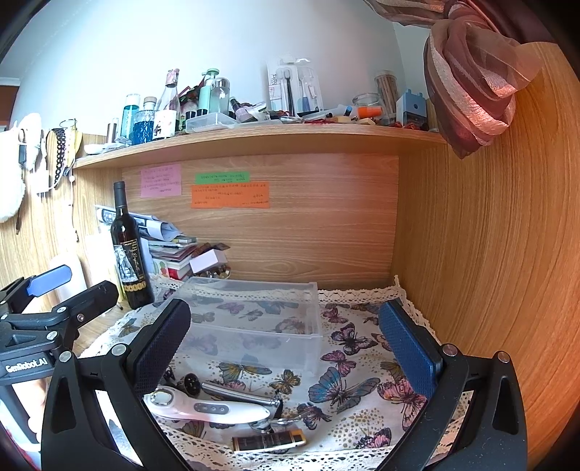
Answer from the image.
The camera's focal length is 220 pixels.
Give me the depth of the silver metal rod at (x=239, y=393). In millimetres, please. Around 231 mm.
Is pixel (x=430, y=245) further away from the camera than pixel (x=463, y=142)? Yep.
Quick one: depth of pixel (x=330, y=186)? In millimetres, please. Around 507 mm.
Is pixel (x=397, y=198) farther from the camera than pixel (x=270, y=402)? Yep.
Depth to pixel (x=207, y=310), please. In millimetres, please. Around 439 mm.
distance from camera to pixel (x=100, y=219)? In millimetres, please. Around 434 mm.
